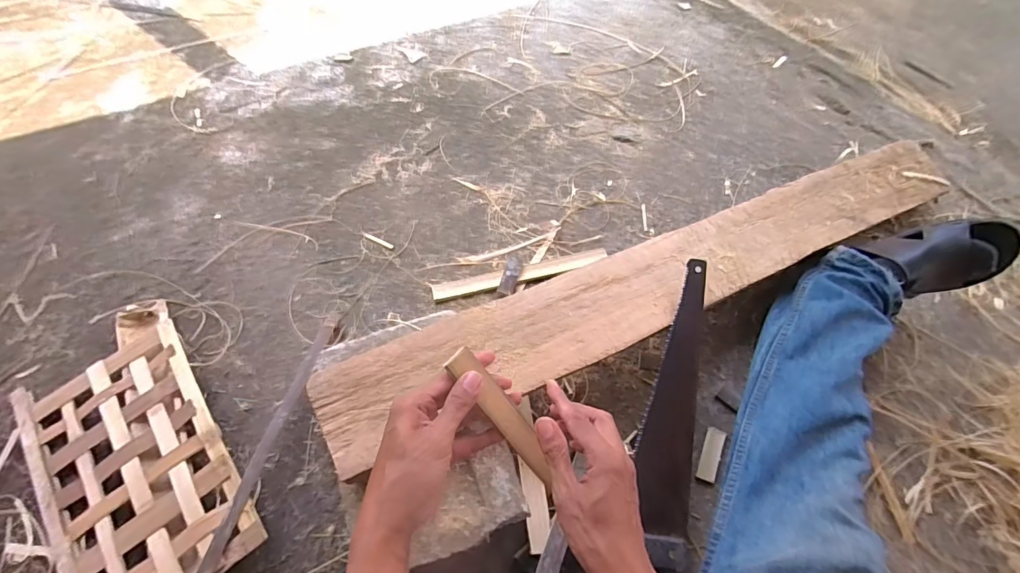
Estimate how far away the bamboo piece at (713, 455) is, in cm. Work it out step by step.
Opposite edges: (717, 428), (704, 481)
Real size ≈ 7.9 cm
Apparent size = √((717 − 704)² + (481 − 428)²) = 55 px
Focal length ≈ 450 px
Depth = focal length × real size / apparent size = 450 × 7.9 / 55 = 64.6 cm
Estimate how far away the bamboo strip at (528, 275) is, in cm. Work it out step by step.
Opposite edges: (431, 294), (607, 255)
Real size ≈ 30.6 cm
Apparent size = √((607 − 431)² + (294 − 255)²) = 180 px
Depth = focal length × real size / apparent size = 450 × 30.6 / 180 = 76.5 cm
